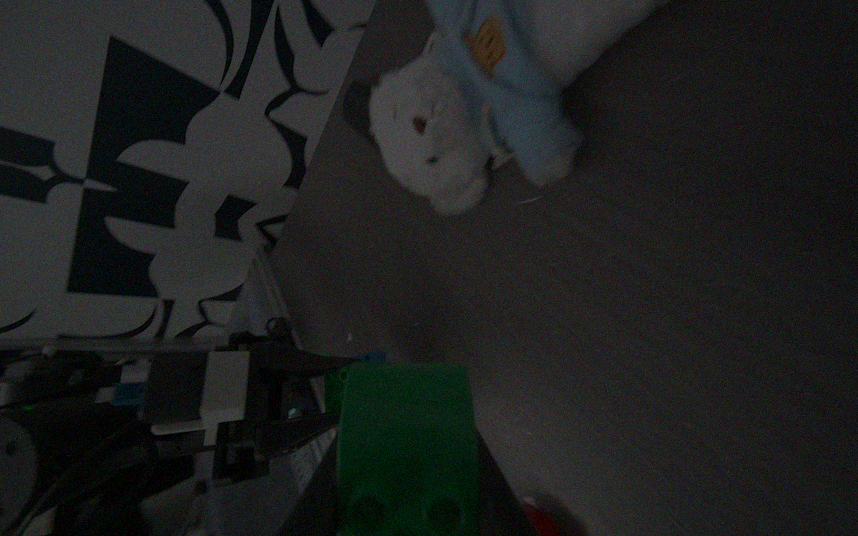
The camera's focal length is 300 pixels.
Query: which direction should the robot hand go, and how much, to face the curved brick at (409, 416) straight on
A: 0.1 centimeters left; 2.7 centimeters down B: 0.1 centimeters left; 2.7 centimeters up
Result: B
